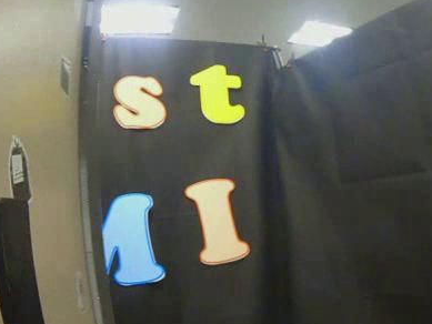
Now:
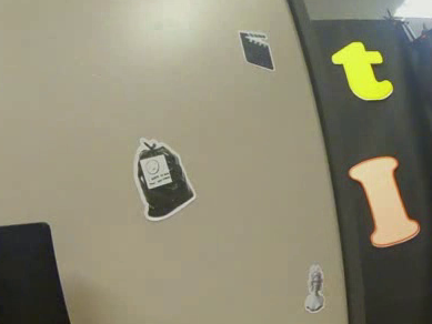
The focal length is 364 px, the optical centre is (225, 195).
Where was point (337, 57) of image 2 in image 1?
[195, 78]
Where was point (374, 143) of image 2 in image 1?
[214, 165]
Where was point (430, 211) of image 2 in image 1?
[263, 234]
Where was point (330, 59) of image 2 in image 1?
[188, 80]
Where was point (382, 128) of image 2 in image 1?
[225, 151]
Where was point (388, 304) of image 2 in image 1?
[214, 319]
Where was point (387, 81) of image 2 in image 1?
[240, 106]
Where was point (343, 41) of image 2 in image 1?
[206, 63]
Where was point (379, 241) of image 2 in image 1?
[208, 258]
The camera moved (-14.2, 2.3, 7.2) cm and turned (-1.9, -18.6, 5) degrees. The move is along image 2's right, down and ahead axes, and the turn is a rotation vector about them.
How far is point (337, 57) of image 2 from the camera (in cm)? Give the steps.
In image 1: (195, 78)
Lens distortion: too large to triangulate
Depth ~ 117.1 cm
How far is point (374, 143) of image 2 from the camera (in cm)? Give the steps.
In image 1: (214, 165)
Lens distortion: too large to triangulate
Depth ~ 110.0 cm
